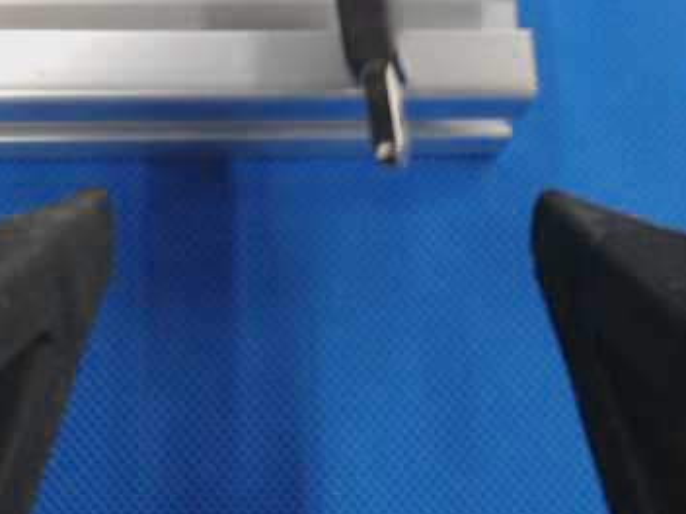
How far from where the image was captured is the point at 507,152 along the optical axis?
0.215 m

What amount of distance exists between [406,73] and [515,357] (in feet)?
0.167

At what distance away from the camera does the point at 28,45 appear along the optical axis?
0.186 meters

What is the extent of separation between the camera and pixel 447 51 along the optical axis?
19.2 cm

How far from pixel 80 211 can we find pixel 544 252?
5.6cm

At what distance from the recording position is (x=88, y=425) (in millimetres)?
197

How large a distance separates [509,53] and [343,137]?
31mm

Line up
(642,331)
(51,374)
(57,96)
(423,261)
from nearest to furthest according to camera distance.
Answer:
(642,331) < (51,374) < (57,96) < (423,261)

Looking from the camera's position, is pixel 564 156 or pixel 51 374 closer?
pixel 51 374

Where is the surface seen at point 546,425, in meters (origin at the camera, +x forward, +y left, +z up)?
(0.203, -0.033, -0.027)

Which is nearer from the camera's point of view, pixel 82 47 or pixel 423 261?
pixel 82 47

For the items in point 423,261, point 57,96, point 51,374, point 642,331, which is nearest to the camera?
point 642,331

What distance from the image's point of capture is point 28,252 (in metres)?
0.124

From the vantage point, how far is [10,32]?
0.612ft

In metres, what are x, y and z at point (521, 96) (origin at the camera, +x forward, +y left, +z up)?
(0.193, -0.028, 0.025)

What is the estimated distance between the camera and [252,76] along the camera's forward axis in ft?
0.619

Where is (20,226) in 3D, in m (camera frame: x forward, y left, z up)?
(0.131, 0.034, 0.003)

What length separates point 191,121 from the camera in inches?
7.79

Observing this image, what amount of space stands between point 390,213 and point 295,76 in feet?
0.108

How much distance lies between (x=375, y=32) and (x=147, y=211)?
0.051 metres

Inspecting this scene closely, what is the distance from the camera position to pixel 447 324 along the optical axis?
0.676 feet

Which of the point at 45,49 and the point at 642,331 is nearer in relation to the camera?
the point at 642,331

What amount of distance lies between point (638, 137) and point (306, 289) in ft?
0.211
